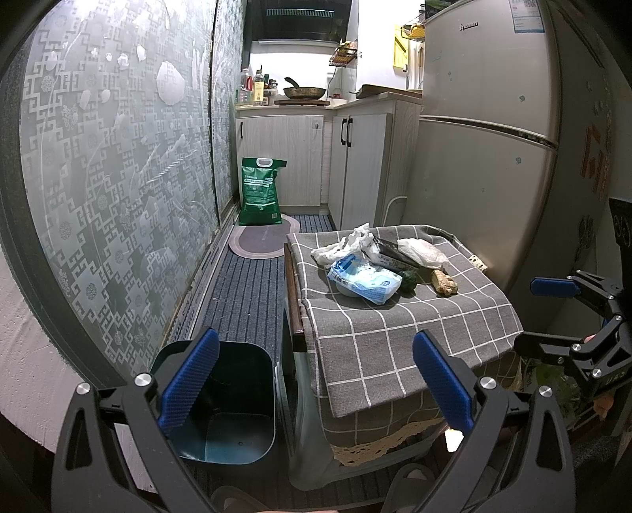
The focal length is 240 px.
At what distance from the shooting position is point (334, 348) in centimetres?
19.7

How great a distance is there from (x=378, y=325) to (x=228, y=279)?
35.38 inches

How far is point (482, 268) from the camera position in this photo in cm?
32.6

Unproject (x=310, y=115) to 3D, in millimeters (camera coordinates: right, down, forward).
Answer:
(-20, -875, 1264)

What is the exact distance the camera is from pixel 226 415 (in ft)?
1.63

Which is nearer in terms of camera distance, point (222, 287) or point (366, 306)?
point (366, 306)

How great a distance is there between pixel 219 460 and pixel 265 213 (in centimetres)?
128.7

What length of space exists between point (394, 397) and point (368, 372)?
0.106ft

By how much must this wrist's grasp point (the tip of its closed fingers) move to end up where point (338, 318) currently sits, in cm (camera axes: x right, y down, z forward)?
(2.3, 1.8, 8.9)

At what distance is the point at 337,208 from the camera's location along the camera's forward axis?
1.32 m

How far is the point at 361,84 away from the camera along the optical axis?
116.5 centimetres

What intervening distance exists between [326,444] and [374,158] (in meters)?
0.73

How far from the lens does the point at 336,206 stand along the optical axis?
51.90 inches

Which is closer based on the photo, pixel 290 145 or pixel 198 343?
pixel 198 343

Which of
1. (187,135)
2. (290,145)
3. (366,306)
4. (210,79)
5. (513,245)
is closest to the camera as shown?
(366,306)

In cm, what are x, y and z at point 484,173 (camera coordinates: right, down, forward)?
(28.8, -14.9, 31.5)

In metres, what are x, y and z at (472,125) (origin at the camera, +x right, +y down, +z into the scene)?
(0.288, -0.249, 0.320)

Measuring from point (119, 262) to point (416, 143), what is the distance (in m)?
0.75

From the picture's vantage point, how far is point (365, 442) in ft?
0.61

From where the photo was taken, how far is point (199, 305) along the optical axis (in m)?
0.80

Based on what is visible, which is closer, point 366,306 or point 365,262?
point 366,306

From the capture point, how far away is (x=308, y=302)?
24.7 centimetres

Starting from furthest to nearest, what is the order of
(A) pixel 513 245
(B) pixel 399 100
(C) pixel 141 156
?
(B) pixel 399 100, (C) pixel 141 156, (A) pixel 513 245

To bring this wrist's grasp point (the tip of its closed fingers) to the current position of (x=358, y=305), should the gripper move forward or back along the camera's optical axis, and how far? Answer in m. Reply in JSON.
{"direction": "forward", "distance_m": 0.126}

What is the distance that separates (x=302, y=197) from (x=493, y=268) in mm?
1369

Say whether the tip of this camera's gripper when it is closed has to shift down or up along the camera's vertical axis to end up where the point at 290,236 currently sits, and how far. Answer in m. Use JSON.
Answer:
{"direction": "up", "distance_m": 0.071}

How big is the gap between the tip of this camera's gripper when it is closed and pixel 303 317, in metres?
0.10
